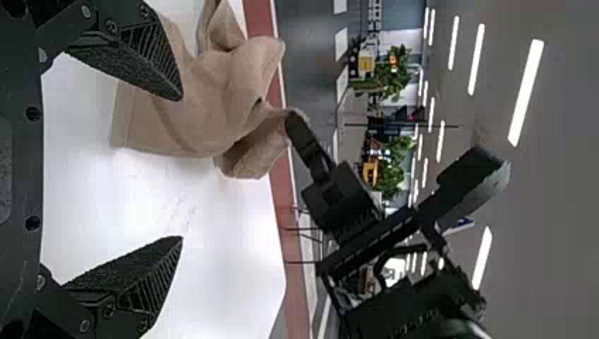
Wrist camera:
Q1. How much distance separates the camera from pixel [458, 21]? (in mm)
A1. 7226 mm

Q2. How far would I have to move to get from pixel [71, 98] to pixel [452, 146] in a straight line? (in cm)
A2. 760.2 cm

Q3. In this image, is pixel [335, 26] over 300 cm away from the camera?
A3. yes

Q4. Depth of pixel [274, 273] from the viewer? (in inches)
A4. 31.9 in

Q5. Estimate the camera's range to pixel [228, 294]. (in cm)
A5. 56.9 cm

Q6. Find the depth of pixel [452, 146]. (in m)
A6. 6.908 m

